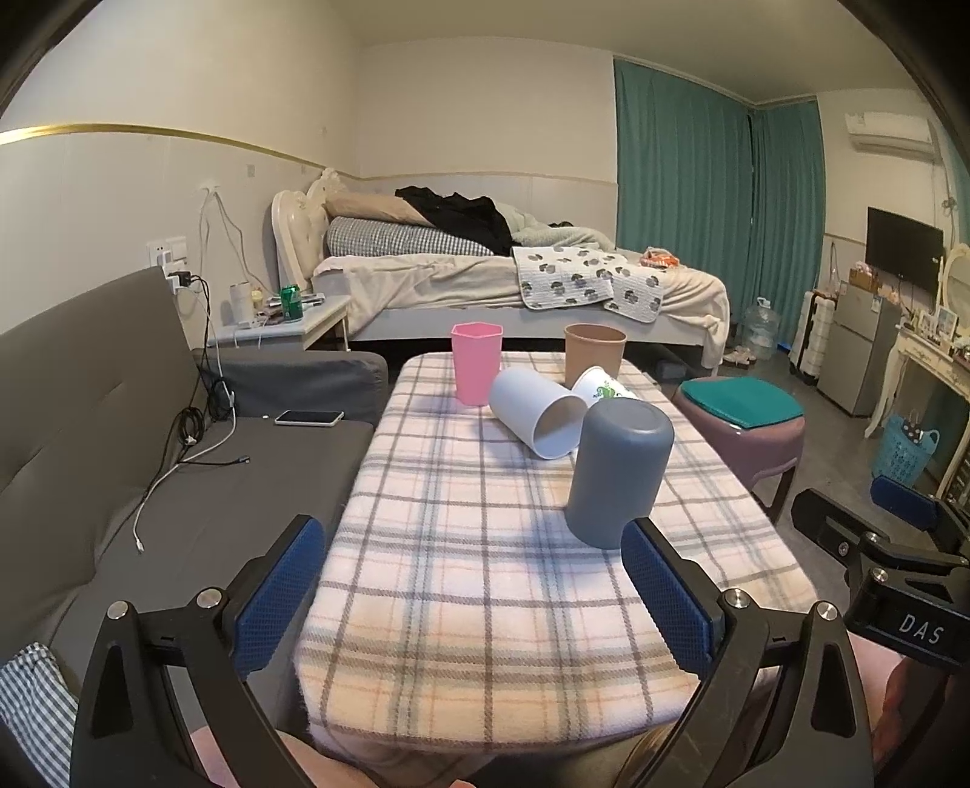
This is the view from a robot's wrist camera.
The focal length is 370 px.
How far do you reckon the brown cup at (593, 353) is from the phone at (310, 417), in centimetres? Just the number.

65.9

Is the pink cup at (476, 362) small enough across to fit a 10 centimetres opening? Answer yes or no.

yes

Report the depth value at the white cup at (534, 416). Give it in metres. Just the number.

0.341

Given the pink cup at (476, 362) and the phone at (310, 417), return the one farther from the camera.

phone

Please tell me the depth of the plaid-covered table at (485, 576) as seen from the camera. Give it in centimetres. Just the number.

24.4

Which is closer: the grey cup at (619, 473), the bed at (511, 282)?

grey cup

